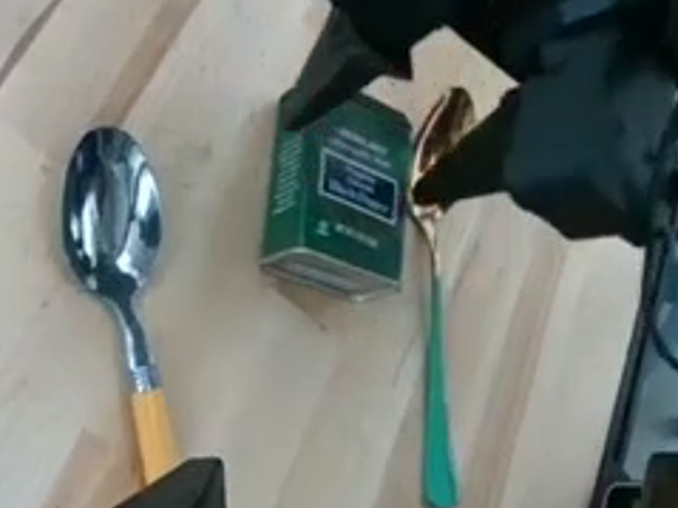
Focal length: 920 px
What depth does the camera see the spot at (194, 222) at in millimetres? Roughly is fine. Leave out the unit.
376
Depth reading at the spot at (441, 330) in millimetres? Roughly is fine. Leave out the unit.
450
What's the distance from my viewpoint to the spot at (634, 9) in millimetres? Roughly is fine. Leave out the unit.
298
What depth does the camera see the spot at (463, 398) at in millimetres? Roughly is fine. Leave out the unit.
450
